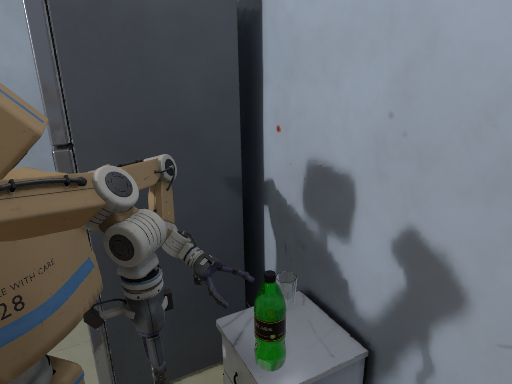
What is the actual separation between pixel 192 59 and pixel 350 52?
1.846 ft

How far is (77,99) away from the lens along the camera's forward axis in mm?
1201

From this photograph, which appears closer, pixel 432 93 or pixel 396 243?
pixel 432 93

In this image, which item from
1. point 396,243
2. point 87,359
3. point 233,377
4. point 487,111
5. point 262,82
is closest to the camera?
point 487,111

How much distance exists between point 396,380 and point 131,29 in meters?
1.34

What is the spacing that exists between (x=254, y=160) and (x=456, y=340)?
1.06 meters

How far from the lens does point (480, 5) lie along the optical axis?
0.72 meters

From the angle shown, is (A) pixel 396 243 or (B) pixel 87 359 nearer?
(A) pixel 396 243

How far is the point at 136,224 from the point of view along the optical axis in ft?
1.71

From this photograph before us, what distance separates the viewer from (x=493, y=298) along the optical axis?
0.80 m

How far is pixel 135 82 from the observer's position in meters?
1.26

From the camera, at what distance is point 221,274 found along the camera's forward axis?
5.420 ft

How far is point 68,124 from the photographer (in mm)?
1222

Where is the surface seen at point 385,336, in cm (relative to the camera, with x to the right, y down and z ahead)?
(38.2, 42.6, 111.8)

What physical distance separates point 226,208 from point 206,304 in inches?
17.54

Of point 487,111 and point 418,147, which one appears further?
point 418,147

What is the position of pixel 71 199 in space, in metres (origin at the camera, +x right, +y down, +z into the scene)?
(-0.227, 0.009, 0.467)

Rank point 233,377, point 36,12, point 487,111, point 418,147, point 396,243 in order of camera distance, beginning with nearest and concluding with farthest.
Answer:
point 487,111 < point 418,147 < point 396,243 < point 36,12 < point 233,377

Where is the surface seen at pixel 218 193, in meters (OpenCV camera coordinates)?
(-0.151, 0.006, 1.529)

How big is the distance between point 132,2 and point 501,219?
1175mm

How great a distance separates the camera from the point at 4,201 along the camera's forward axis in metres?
0.41

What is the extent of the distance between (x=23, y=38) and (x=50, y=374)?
6.793ft

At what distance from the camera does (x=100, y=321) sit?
54.7 centimetres
